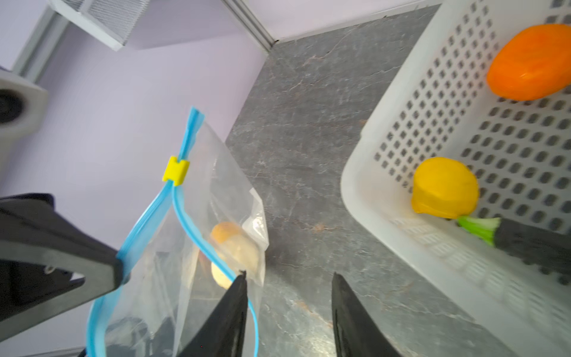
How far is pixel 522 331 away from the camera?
9.4cm

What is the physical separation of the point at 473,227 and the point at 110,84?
679 mm

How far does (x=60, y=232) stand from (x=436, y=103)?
0.302 metres

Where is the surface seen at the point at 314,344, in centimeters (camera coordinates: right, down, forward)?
(3.2, 20.2, 25.0)

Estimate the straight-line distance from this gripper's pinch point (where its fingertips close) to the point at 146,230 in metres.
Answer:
0.087

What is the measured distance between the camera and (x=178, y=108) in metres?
0.566

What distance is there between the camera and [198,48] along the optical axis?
0.558 meters

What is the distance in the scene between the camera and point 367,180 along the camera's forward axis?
18.2 centimetres

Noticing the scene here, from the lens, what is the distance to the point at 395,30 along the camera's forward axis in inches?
13.19

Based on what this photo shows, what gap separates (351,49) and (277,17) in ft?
0.935

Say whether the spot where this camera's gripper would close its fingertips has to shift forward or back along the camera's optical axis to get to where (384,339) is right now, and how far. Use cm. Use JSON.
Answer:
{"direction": "back", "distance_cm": 3.4}

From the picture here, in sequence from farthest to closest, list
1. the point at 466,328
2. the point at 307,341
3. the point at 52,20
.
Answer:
1. the point at 52,20
2. the point at 307,341
3. the point at 466,328

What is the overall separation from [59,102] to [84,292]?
52.0cm

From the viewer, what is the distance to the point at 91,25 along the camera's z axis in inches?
12.68

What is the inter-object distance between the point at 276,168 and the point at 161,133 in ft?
1.211

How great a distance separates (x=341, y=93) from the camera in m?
0.365

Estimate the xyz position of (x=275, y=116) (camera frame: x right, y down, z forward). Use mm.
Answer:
(-31, -123, 476)

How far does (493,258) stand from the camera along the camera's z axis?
0.585 feet

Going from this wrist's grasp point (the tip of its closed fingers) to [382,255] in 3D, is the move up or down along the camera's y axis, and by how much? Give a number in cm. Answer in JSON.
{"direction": "down", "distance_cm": 4.1}

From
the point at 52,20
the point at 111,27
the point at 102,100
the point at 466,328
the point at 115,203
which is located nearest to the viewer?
the point at 466,328

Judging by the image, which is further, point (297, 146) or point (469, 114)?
point (297, 146)

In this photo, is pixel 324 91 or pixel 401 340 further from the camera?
pixel 324 91

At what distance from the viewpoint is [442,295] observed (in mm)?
192

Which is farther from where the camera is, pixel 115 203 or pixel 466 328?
pixel 115 203

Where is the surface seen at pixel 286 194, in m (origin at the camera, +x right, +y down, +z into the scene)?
(-0.003, 0.038, 0.366)

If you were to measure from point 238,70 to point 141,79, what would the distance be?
265mm

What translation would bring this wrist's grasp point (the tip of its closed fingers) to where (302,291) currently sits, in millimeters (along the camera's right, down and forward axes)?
(20, 108, 190)
